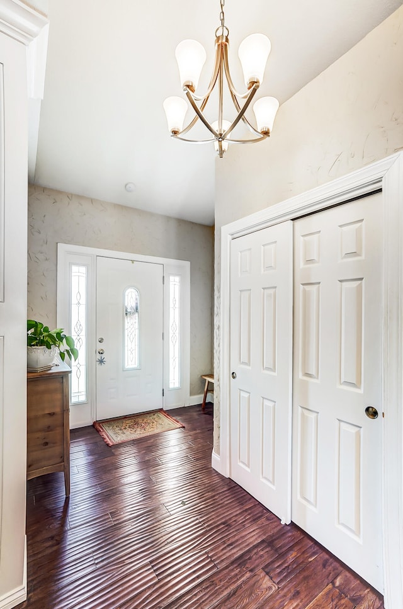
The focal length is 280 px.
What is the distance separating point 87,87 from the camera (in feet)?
6.33

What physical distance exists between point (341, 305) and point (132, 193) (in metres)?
2.68

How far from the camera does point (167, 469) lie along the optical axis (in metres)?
2.37

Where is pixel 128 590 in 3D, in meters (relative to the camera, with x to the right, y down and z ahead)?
(-0.36, 1.38, 1.33)

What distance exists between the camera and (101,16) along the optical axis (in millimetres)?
1470

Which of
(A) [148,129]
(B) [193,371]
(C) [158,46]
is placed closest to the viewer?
(C) [158,46]

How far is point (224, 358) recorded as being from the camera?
7.39 feet

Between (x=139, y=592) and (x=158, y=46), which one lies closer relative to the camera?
(x=139, y=592)

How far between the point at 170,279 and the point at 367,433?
9.58 feet

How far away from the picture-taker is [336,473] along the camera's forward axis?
1.52m

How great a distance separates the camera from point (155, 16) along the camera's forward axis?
57.4 inches

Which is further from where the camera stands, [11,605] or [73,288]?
[73,288]

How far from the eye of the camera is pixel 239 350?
215 cm

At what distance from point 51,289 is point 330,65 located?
3010mm

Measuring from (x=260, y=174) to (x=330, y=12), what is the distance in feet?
2.76

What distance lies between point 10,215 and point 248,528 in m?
2.19

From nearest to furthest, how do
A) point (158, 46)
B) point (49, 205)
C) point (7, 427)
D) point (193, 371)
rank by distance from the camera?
point (7, 427)
point (158, 46)
point (49, 205)
point (193, 371)

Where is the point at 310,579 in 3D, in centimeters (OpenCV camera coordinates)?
(55, 139, 140)

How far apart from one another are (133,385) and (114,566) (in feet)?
6.99

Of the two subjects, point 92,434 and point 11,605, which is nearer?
point 11,605

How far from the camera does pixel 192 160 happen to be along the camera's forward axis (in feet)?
9.26

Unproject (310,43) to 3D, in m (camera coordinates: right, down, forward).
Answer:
(0.60, -1.43, 1.52)

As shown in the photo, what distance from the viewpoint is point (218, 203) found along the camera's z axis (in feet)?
7.86
